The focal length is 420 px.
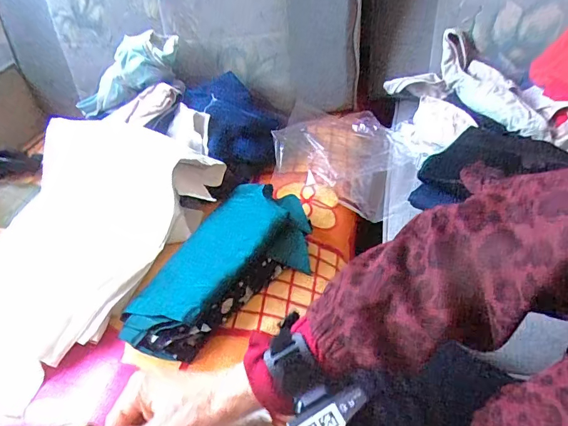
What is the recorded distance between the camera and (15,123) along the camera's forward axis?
1066 millimetres

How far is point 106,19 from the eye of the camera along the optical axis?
2.824 feet

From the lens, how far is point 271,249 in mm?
574

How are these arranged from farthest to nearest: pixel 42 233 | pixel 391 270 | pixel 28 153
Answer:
pixel 28 153
pixel 42 233
pixel 391 270

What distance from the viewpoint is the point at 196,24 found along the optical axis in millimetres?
838

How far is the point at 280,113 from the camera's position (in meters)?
0.919

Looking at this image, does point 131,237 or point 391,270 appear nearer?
point 391,270

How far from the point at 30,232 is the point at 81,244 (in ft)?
0.376

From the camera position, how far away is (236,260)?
54.5 centimetres

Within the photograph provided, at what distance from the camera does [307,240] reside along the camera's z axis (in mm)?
640

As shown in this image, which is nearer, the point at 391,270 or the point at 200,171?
the point at 391,270

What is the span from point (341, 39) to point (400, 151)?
25.1 cm

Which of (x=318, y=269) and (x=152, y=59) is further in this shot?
(x=152, y=59)

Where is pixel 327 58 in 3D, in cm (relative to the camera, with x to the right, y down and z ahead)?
(9.1, -32.2, 87.6)

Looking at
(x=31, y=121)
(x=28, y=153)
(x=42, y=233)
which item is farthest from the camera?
(x=31, y=121)

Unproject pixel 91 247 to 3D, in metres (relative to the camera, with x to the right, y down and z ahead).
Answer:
(-0.292, 0.052, 0.636)

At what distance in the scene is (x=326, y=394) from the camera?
328mm

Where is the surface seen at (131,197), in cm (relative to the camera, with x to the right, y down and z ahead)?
(-25.2, -2.5, 69.3)

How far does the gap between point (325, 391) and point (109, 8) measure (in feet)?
2.805

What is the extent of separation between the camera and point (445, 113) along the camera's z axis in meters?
0.774

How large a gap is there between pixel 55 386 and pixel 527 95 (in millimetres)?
862

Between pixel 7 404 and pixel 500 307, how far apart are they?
52.6 cm

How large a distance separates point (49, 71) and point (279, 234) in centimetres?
75.5
